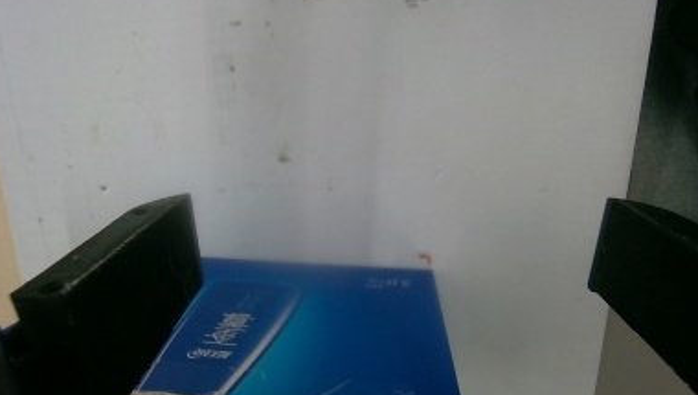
more remote of pixel 550,390 and pixel 239,26: pixel 550,390
depth to pixel 248,326 (meters): 0.233
camera range to pixel 590,43 (meters): 0.268
foreground pick, pixel 63,151 vs pixel 397,54: pixel 397,54
